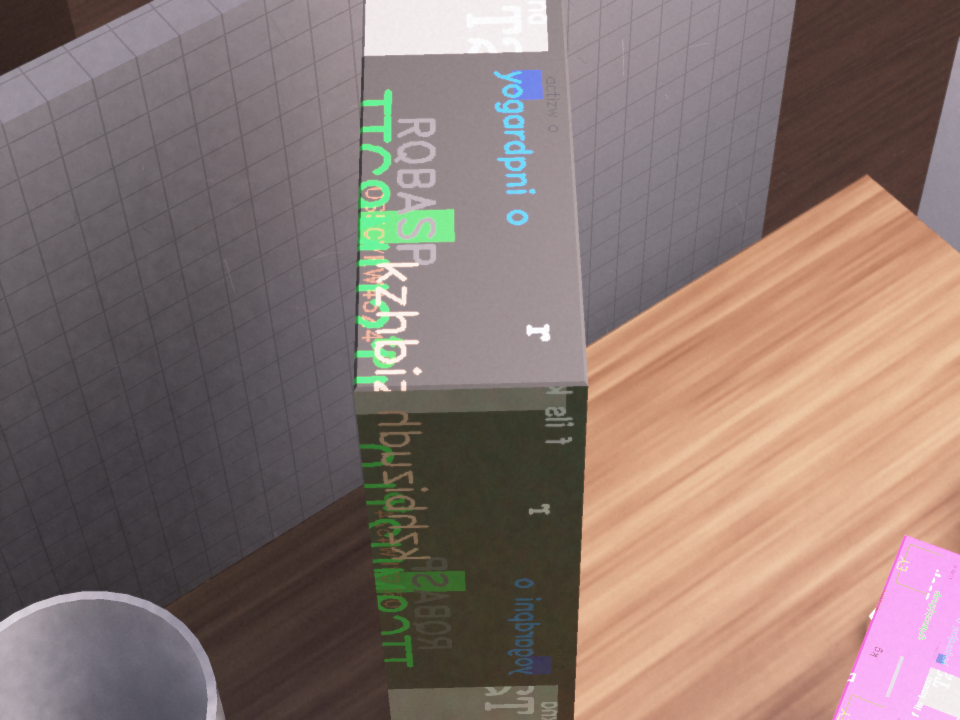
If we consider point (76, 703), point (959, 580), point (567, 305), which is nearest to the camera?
point (567, 305)

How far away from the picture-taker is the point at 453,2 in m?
0.542

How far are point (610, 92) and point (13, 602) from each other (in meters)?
0.334

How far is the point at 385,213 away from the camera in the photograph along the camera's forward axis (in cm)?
49.7

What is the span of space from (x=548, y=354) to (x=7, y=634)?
0.276 metres

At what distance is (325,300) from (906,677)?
1.042 feet

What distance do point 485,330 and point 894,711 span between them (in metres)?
0.221

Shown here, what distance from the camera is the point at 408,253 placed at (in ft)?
1.604

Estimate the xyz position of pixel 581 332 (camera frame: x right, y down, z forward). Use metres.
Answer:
(0.024, -0.006, 0.473)

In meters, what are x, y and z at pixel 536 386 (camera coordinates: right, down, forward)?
(0.013, 0.006, 0.465)

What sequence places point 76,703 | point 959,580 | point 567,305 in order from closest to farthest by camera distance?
1. point 567,305
2. point 959,580
3. point 76,703

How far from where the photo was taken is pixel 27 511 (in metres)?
0.807

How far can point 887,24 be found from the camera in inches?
86.76

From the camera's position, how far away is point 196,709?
70.8 cm

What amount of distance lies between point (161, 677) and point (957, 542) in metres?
0.317

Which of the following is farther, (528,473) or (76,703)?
(76,703)

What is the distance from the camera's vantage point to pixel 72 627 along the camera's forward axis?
0.680 meters

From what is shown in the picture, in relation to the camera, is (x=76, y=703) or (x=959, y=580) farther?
(x=76, y=703)

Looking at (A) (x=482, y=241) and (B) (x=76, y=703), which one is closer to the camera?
(A) (x=482, y=241)

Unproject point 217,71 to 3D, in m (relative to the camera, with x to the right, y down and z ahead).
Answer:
(-0.092, -0.101, 0.706)

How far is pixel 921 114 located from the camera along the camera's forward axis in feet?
6.959

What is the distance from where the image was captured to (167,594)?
914 millimetres

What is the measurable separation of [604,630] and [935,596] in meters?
0.169
